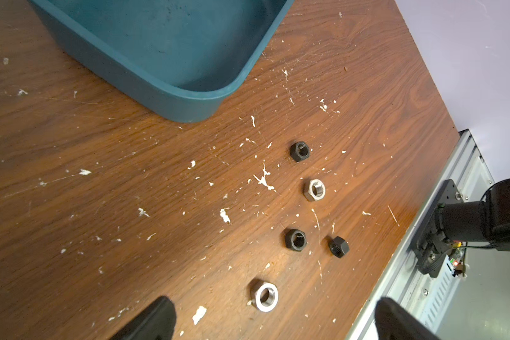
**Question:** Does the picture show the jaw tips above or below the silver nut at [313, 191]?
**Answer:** below

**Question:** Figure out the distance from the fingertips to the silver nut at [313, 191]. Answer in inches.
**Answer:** 7.0 inches

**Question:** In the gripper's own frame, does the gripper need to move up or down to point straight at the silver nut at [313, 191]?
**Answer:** down

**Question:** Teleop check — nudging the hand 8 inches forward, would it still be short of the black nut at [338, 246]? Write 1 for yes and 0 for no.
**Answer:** 0

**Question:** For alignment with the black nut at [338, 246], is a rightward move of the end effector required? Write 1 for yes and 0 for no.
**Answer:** 1

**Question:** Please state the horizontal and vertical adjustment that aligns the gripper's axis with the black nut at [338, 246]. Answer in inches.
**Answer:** right by 3.1 inches, down by 3.3 inches

